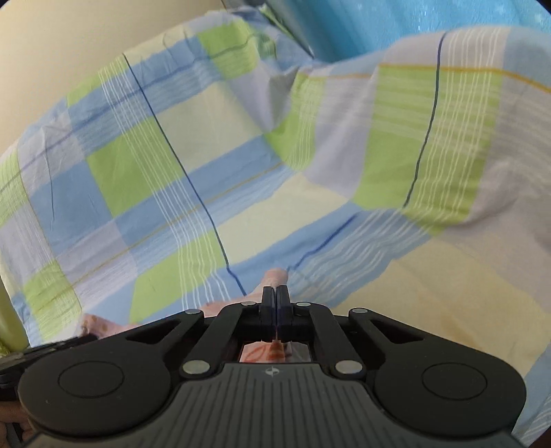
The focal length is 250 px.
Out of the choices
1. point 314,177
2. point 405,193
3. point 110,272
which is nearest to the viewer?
point 405,193

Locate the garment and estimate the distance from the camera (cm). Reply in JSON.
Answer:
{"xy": [276, 276], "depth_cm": 16.7}

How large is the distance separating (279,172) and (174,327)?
0.446m

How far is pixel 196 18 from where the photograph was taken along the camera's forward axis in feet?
1.523

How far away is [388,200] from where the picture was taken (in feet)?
0.887

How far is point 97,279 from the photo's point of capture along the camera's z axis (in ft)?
1.497

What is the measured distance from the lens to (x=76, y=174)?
42.8 centimetres

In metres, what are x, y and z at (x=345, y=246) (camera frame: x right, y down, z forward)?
(0.071, 0.013, 0.244)

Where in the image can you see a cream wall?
(52, 52)

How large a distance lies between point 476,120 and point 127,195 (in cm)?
57.7

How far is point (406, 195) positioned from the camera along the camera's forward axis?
0.820 ft

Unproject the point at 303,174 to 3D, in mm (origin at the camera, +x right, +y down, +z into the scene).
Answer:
(54, -101, 434)

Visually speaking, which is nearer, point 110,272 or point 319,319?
point 319,319

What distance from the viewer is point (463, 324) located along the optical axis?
131mm

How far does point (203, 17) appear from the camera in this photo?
1.519ft

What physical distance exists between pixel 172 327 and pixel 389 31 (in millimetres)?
582

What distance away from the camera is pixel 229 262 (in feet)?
1.124

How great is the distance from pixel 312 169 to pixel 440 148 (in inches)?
9.11

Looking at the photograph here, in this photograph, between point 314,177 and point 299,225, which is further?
point 314,177
